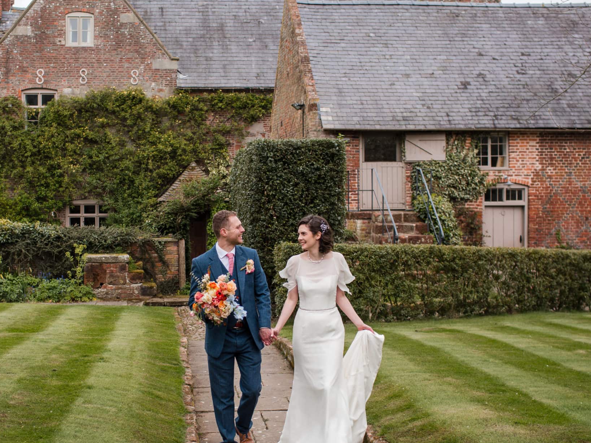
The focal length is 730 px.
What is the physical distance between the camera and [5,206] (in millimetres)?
23196

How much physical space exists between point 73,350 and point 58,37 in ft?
58.5

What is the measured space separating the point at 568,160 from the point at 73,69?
16.0 metres

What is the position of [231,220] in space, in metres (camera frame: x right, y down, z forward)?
(-0.55, -0.01, 6.15)

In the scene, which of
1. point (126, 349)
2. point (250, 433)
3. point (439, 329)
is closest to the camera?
point (250, 433)

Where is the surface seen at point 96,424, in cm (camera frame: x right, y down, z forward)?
(-166, 170, 598)

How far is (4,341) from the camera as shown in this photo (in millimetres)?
9173

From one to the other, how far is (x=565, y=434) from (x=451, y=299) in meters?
8.17

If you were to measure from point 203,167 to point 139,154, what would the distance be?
7.29 feet

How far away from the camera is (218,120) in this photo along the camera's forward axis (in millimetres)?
25181

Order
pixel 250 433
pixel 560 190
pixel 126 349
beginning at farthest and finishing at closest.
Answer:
pixel 560 190 → pixel 126 349 → pixel 250 433

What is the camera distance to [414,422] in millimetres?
6591

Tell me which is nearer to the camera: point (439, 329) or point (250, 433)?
point (250, 433)

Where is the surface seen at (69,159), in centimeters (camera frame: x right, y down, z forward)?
(-749, -205, 2377)

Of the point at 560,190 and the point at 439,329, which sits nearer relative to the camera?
the point at 439,329

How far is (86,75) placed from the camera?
2421cm

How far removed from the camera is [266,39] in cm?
2790

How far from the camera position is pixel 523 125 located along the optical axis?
67.7 ft

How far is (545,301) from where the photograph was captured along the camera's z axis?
48.9 feet

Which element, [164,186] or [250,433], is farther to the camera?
[164,186]

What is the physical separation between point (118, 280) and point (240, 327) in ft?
34.6

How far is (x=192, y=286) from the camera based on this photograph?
6.36 meters

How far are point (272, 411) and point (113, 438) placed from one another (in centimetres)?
253
